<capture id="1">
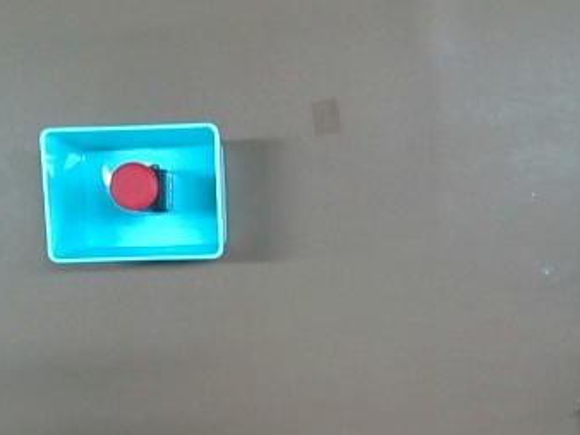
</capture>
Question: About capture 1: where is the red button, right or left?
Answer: left

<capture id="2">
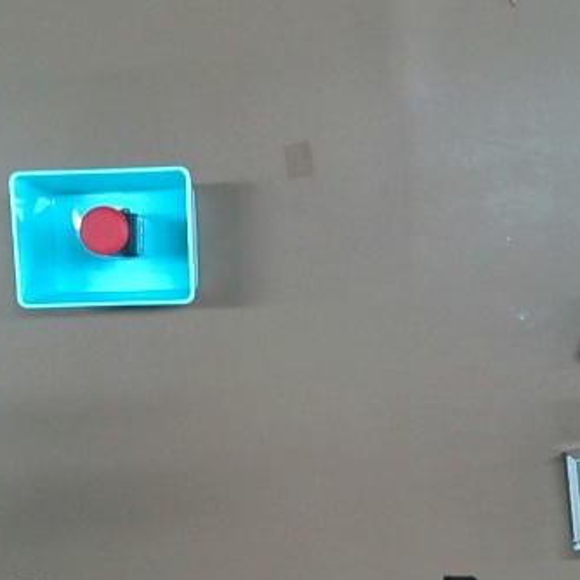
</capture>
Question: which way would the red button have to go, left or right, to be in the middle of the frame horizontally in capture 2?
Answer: right

